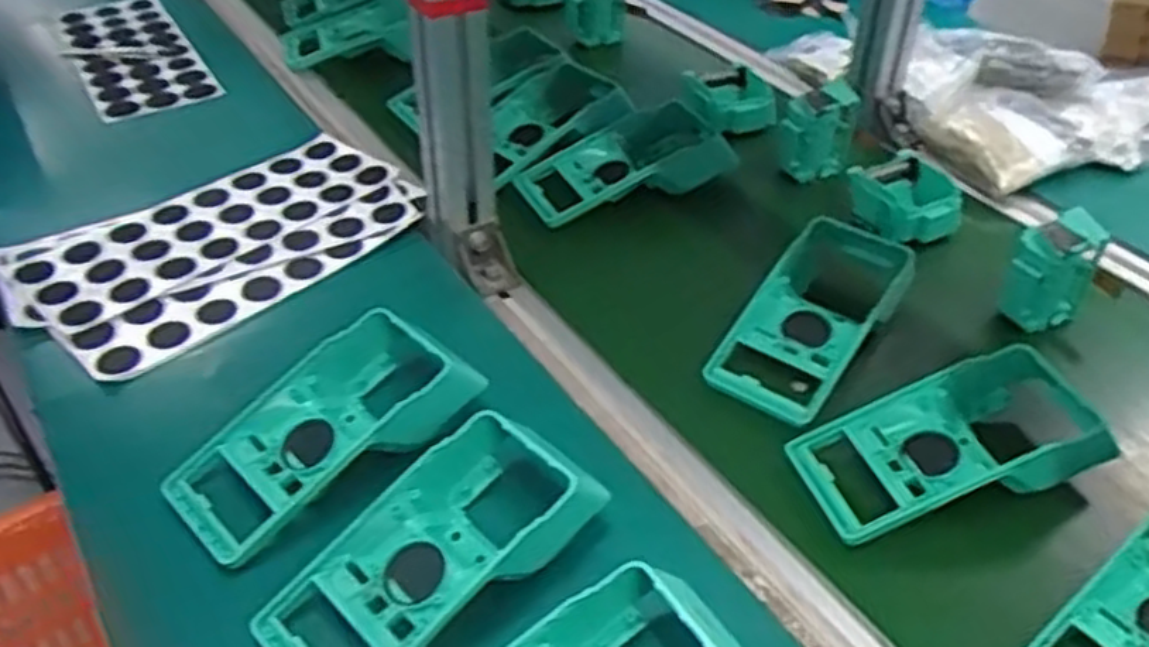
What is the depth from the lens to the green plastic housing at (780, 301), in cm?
68.8
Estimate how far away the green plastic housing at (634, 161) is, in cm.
86.2
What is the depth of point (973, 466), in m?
0.564
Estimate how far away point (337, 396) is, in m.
0.569
